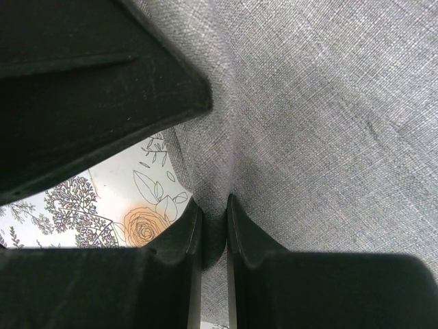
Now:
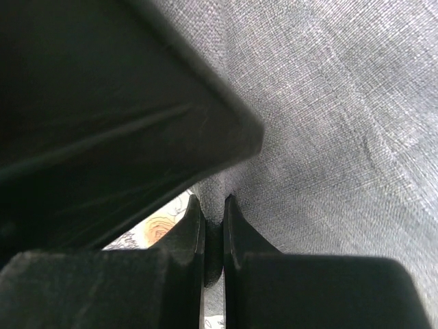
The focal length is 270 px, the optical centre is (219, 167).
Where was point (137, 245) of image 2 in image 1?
[116, 242]
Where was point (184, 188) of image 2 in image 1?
moved
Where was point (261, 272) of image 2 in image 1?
on the gripper
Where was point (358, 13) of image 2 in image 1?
out of view
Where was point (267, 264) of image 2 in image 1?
on the gripper
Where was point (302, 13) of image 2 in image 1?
out of view
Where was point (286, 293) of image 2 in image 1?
on the gripper
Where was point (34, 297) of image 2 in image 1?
on the gripper
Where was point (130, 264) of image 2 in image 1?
on the gripper
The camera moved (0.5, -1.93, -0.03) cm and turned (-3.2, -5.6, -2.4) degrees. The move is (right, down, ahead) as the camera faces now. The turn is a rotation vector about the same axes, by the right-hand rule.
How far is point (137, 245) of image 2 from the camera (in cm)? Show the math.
In image 1: (116, 242)
Lens distortion: small
Without the rotation = (116, 242) rotated by (3.2, 5.6, 2.4) degrees = (144, 220)
Shift in y = 220 - 245 = -25 px
Pixels from centre = 220 - 167 = 53 px
Depth = (focal length · move down - pixels from centre · move ahead) / shift = (270 · (-1.93) - 53 · (-0.03)) / (-25) = (-521.1 - (-1.59)) / (-25) = -519.51 / (-25) = 20.8 cm
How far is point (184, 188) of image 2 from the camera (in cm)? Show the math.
In image 1: it moved, so can't triangulate
Estimated depth ≈ 7.9 cm
